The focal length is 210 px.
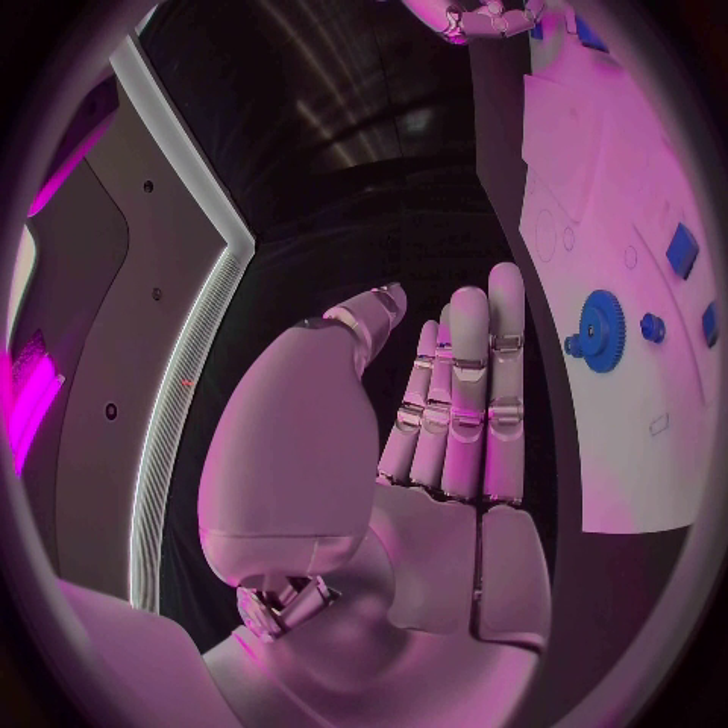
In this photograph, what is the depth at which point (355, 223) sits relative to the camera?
1139 millimetres

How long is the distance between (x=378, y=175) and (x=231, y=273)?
4.252 ft

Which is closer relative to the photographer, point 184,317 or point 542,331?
point 542,331

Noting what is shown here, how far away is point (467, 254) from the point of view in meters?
0.804

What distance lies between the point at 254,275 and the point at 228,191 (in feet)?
2.799

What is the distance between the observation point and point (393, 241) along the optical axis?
3.217 ft

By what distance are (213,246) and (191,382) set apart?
91.0 centimetres

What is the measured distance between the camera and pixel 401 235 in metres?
0.976

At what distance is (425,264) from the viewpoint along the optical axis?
864mm

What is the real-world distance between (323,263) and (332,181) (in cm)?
57.6

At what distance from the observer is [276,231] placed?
1.528m

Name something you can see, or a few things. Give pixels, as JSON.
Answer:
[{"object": "gear", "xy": [602, 323]}]

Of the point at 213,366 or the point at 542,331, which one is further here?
the point at 213,366

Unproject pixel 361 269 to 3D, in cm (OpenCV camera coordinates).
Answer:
(-2.4, -38.4, 99.0)

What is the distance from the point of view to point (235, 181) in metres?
1.322

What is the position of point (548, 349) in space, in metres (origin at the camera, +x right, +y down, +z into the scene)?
(0.295, -0.019, 0.256)

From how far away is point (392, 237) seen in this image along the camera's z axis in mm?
996

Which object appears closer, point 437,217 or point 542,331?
point 542,331
